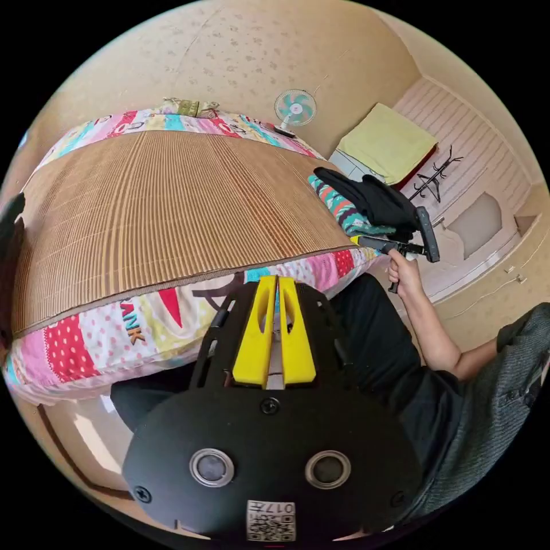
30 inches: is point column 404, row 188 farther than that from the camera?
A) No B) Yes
B
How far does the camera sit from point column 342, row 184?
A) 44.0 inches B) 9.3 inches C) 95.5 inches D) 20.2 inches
D
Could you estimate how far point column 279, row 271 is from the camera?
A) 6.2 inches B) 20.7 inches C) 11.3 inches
C
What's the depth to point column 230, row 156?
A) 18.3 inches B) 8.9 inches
A
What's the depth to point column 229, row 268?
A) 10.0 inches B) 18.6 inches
A
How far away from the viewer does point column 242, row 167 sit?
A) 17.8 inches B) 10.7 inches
A
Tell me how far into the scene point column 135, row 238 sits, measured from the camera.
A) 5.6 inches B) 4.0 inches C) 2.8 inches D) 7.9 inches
D
